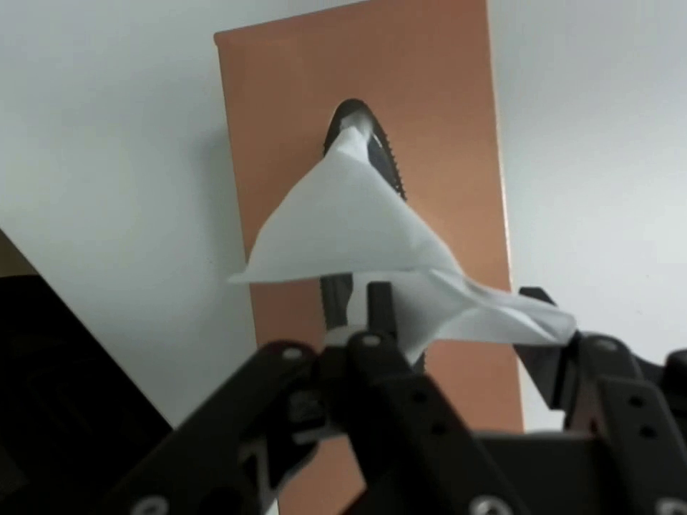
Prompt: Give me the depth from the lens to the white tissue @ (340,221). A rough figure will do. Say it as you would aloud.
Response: Eighteen centimetres

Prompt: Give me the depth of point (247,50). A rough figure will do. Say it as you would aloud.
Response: Twenty-two centimetres

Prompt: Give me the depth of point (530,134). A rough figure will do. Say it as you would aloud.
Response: Thirty-one centimetres

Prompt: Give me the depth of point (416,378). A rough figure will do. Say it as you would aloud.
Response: Ten centimetres

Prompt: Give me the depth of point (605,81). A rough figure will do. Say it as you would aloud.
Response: Twenty-nine centimetres

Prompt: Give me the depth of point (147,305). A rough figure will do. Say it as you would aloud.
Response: Thirty-nine centimetres

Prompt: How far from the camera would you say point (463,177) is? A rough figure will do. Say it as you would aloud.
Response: Twenty-one centimetres

